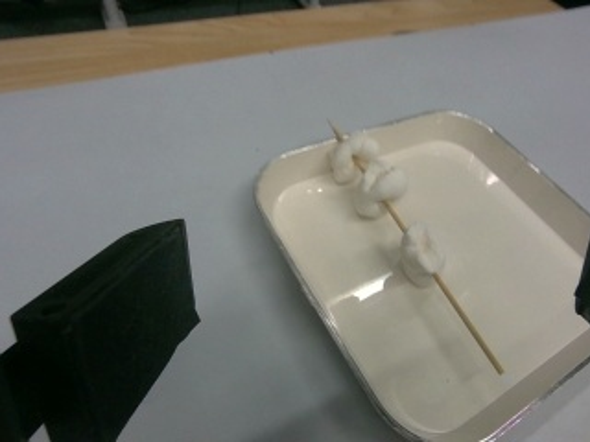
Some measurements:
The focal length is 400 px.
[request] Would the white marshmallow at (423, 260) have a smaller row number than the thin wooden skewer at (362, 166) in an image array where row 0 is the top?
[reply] No
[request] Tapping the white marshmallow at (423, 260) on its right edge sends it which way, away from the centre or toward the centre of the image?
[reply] Toward the centre
